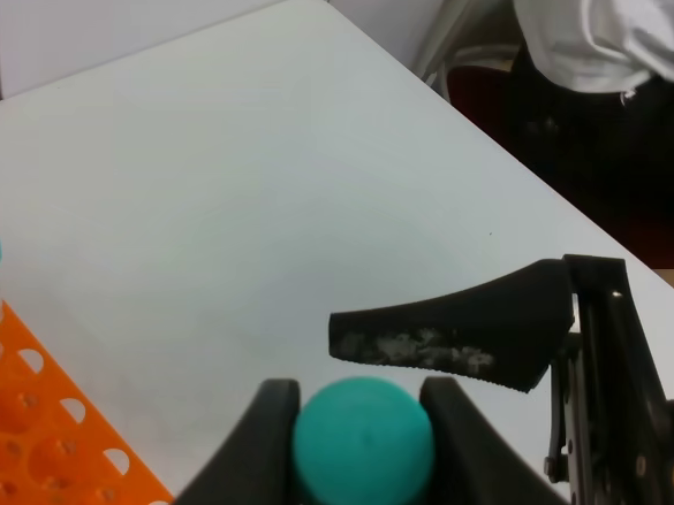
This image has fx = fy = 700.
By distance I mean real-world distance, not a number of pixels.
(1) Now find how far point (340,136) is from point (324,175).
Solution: 2.0 inches.
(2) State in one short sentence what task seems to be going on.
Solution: A gripper seems to be picking up or moving a teal object over a table.
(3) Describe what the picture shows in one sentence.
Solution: Above a white table, dark gripper fingers are around a round teal object, with an orange piece with holes at the left, another black gripper at the right and someone partly visible in the top right corner.
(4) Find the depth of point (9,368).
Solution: 13.6 inches.
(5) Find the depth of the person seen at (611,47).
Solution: 28.0 inches.
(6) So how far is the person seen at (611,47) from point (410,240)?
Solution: 13.8 inches.
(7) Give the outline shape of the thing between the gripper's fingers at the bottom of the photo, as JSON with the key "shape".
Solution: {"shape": "round"}
